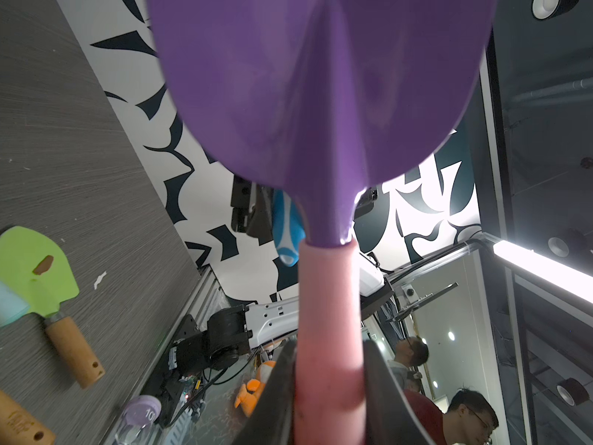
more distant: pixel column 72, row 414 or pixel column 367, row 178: pixel column 72, row 414
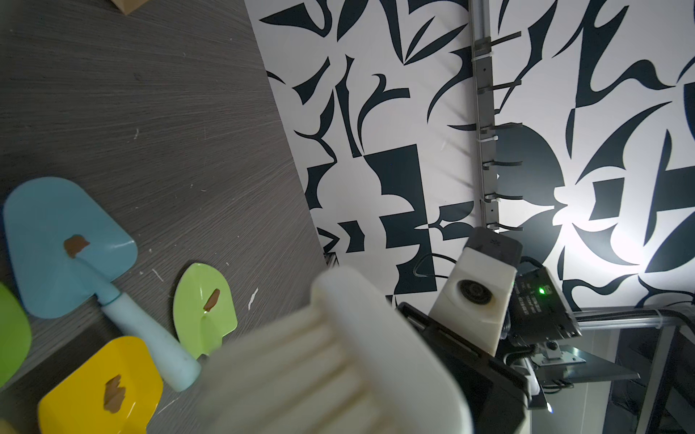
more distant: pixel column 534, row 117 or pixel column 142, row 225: pixel column 534, row 117
